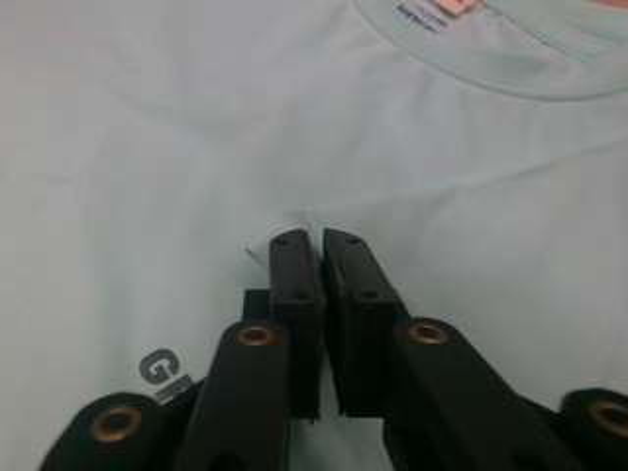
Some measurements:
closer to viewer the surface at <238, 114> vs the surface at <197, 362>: surface at <197, 362>
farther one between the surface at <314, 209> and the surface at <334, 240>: surface at <314, 209>
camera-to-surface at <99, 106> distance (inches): 5.1
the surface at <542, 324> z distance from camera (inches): 4.6
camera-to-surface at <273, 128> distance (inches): 5.2
